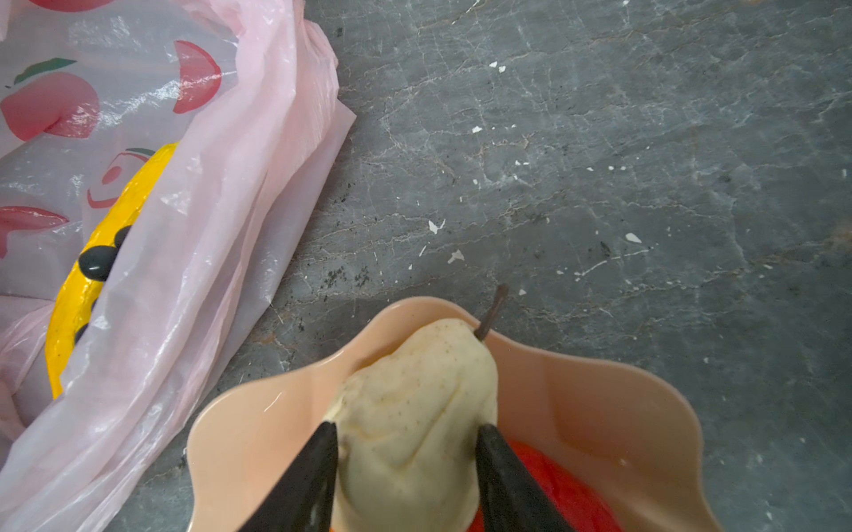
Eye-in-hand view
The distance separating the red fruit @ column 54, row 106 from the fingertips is 33.5 cm.
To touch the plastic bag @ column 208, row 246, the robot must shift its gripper 8.7 cm left, 3.5 cm up and 6.2 cm forward.
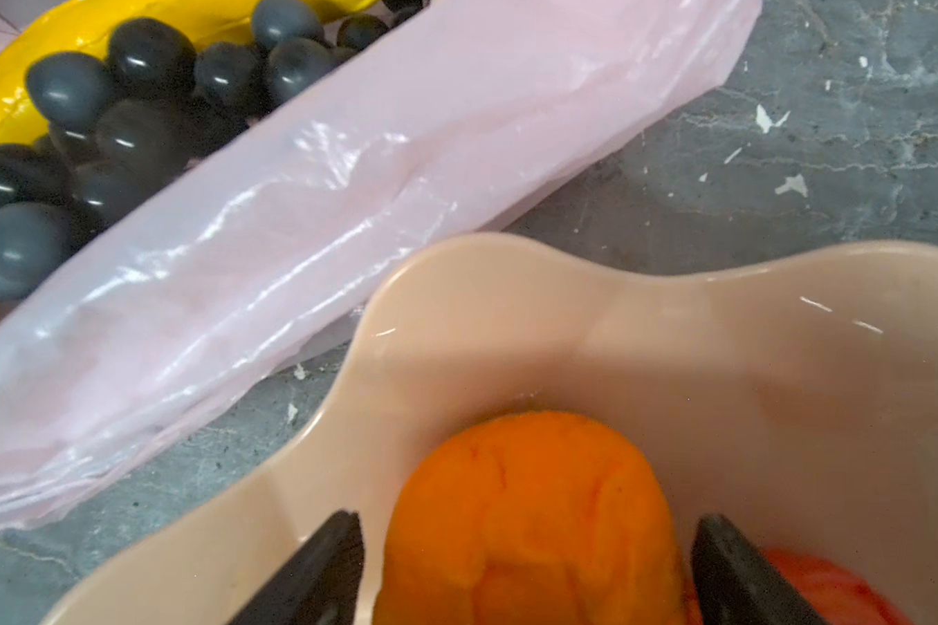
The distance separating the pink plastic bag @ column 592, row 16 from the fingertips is 9.8 cm.
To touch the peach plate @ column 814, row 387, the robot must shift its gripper 7.0 cm right, 1.3 cm up and 2.6 cm forward.
